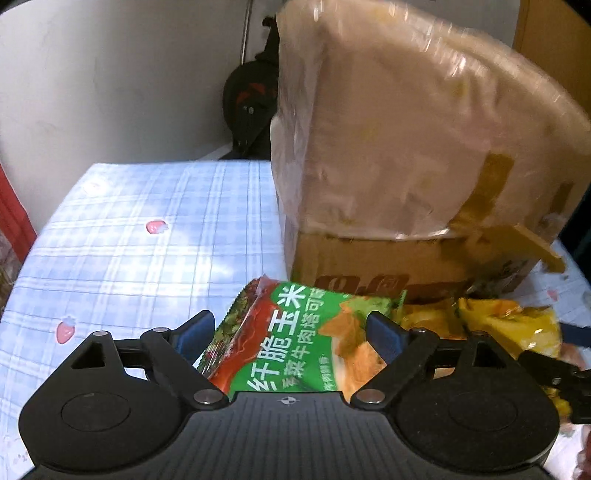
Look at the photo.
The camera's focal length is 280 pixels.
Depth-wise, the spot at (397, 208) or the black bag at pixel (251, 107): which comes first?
the spot at (397, 208)
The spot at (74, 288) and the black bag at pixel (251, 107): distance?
roughly 107.2 cm
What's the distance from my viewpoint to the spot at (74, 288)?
roughly 21.8 cm
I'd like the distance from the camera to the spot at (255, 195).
roughly 34.9 cm
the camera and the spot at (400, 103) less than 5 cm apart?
no
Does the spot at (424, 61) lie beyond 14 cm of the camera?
no
